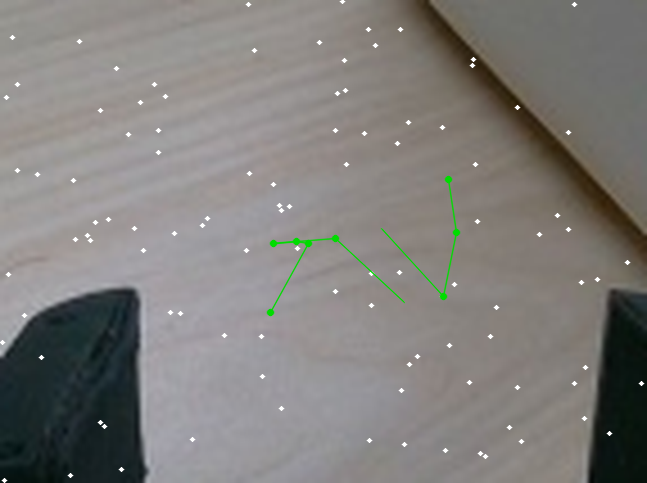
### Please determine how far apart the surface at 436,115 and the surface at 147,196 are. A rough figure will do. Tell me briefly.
Best guess: 65 mm.

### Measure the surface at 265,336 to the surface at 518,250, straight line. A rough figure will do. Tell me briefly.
Roughly 53 mm in a straight line.

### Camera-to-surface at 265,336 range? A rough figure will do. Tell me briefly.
172 mm, roughly.

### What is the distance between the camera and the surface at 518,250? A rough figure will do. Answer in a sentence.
That's 191 mm.

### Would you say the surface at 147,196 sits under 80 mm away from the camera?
no

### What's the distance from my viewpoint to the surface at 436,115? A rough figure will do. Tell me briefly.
Roughly 212 mm from the viewpoint.

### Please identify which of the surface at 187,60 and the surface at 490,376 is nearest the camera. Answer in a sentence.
It's the surface at 490,376.

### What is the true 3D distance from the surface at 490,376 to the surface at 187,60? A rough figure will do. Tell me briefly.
Estimated: 95 mm.

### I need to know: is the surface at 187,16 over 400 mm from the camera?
no

